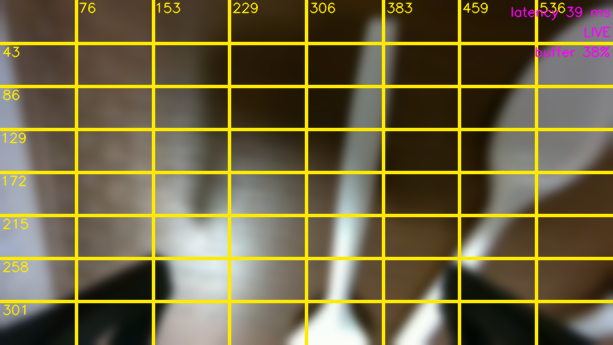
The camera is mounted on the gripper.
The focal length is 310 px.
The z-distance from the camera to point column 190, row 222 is 4 inches.
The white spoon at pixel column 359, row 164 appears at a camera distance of 4 inches.
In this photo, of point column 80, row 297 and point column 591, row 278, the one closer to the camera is point column 80, row 297.
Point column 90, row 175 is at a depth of 4 inches.
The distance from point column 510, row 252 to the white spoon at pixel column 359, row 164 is 3 inches.
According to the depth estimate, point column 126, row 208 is 4 inches from the camera.
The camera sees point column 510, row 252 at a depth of 5 inches.
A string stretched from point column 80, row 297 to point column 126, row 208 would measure 2 inches.
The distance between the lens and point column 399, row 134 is 4 inches.
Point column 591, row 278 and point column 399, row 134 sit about 4 inches from each other.
